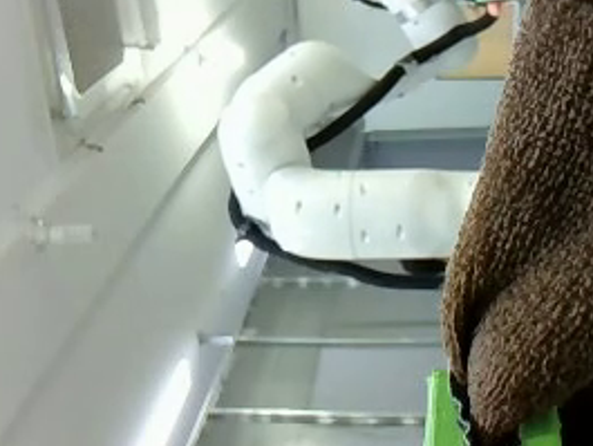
distance from camera to the spot at 229,261?
Its depth is about 4.69 m.
Estimate the distance from the camera to the spot at 155,205.
I'd say 3.73 m.
What's the 3D distance the spot at 352,431 to the spot at 155,205?
My estimate is 1.43 m.
I need to know if the spot at 204,184 is closer than 2 m to the camera.
Nope.
